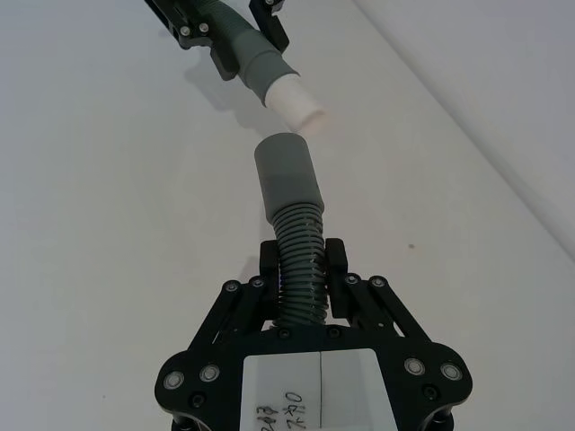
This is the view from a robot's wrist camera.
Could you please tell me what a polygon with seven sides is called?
A heptagon
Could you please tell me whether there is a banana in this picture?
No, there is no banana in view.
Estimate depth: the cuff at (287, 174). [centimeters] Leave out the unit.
17
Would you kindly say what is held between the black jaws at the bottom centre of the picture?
A ribbed grey hose
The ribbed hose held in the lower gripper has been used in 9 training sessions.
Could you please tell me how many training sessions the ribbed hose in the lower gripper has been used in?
It has been used in 9 training sessions.
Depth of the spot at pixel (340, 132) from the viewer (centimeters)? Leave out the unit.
33
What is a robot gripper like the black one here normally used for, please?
Grasping and holding objects
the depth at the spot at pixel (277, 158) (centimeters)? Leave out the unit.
17
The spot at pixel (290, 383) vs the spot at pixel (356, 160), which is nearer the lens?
spot at pixel (290, 383)
